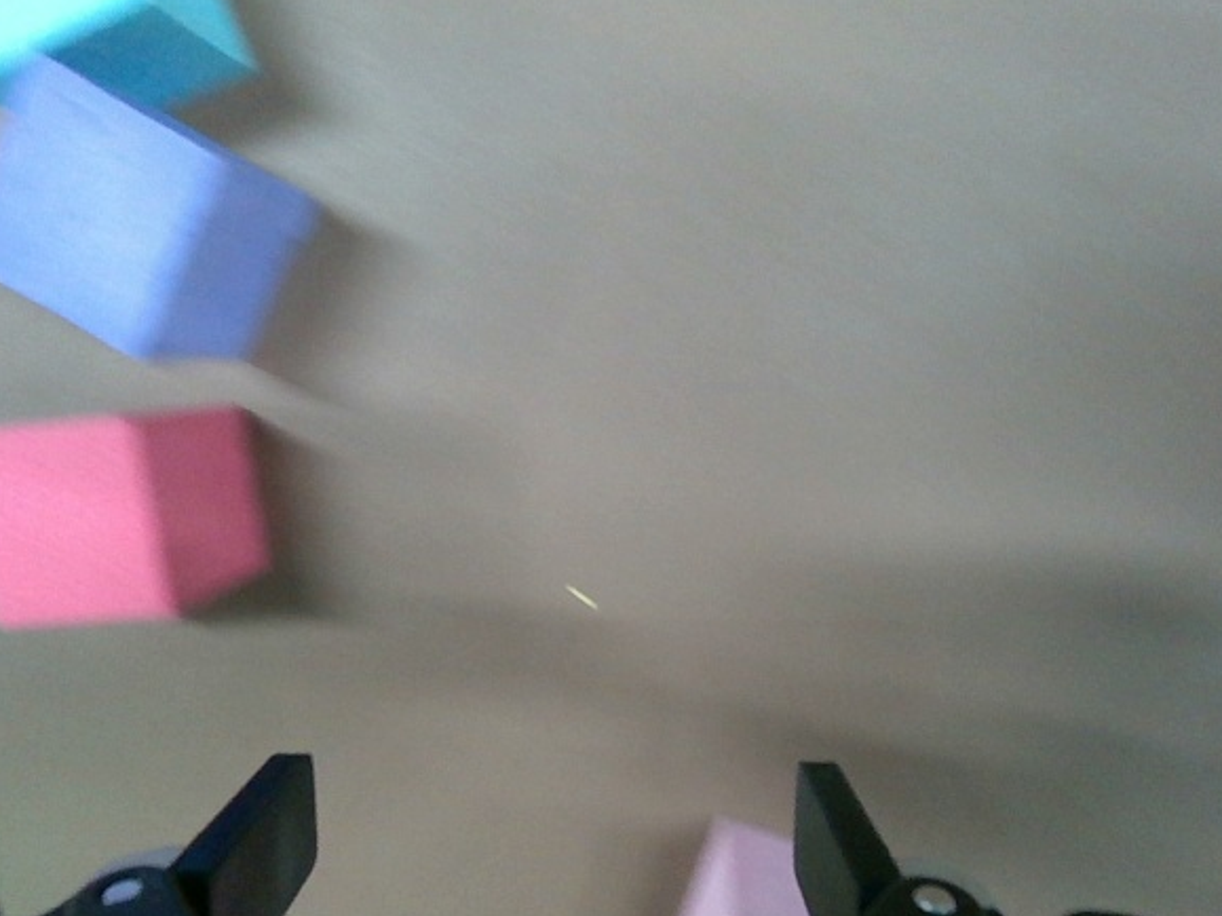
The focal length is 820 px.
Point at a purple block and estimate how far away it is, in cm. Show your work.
Location: (121, 220)
Edge pixels: (77, 323), (179, 124)
Span in pixels = √((179 − 77)² + (323 − 124)²) = 224 px
True span ≈ 6.2 cm
Distance from the camera = focal length × true span / span in pixels = 820 × 6.2 / 224 = 22.7 cm
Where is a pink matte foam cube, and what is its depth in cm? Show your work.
Location: (102, 518)
Edge pixels: (98, 416), (117, 620)
Span in pixels = √((117 − 98)² + (620 − 416)²) = 205 px
True span ≈ 6.1 cm
Distance from the camera = focal length × true span / span in pixels = 820 × 6.1 / 205 = 24.4 cm
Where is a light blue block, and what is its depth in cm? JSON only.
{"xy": [163, 43], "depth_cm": 24.4}
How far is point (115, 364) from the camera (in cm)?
29.1
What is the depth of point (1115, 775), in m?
0.286
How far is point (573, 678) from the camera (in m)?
0.296
